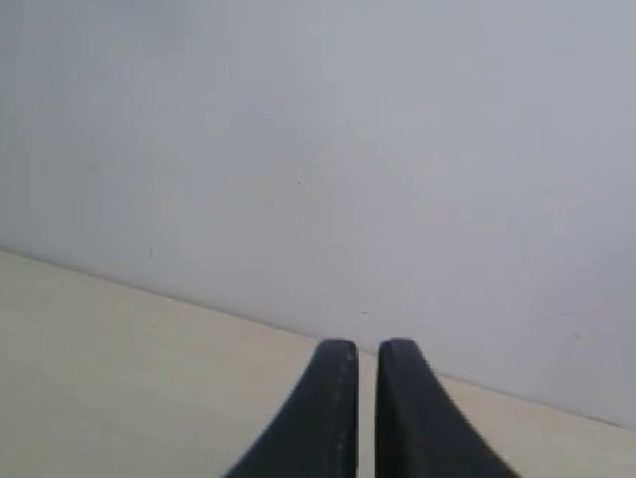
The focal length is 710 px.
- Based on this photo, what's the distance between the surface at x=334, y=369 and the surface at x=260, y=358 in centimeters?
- The distance is about 63.3 cm.
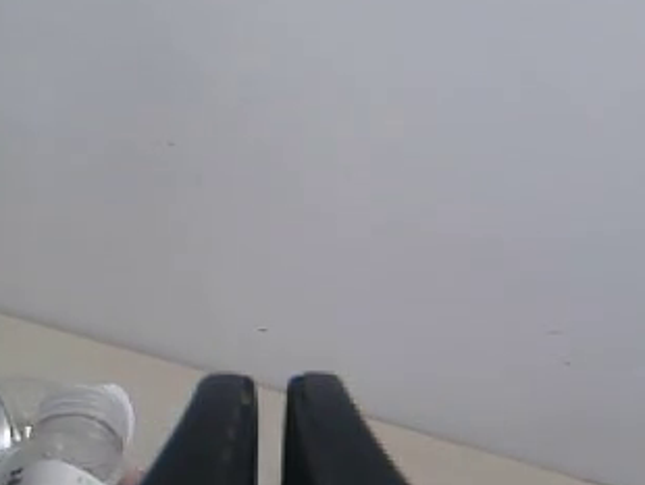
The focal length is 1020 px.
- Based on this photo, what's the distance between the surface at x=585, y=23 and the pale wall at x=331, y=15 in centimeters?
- The distance is about 16.0 cm.
